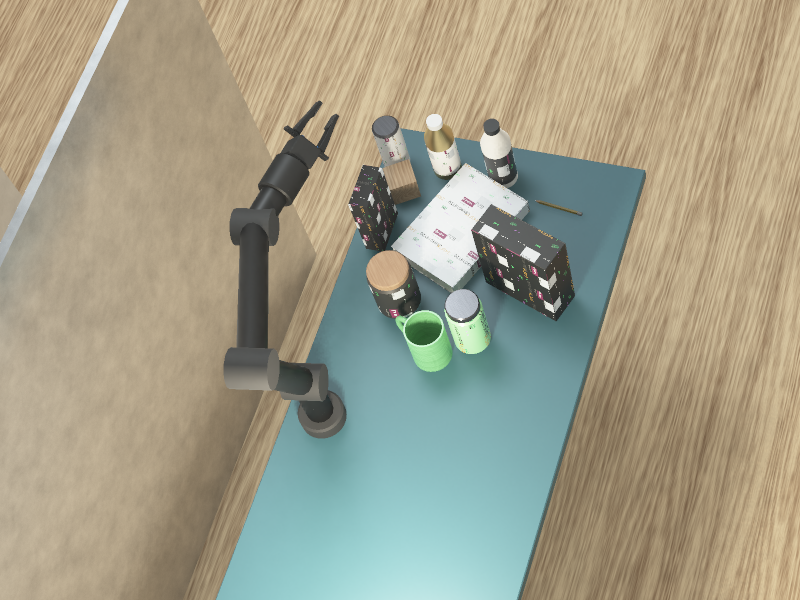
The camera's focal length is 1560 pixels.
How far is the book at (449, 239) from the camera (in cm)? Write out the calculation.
Actual span ~ 23.1 cm
Opposite edges: (421, 273), (498, 184)
Span in the image = sqrt((498 - 421)**2 + (273 - 184)**2) = 118 px
Distance from the camera = focal length * actual span / span in the image = 1560 * 23.1 / 118 = 305.4 cm
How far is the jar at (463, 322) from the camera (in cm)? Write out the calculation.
Actual span ~ 6.4 cm
Opposite edges: (450, 327), (484, 315)
Span in the image = sqrt((484 - 450)**2 + (327 - 315)**2) = 36 px
Distance from the camera = focal length * actual span / span in the image = 1560 * 6.4 / 36 = 277.3 cm
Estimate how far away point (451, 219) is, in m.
2.977
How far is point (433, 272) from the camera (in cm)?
293.0
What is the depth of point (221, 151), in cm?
320.8
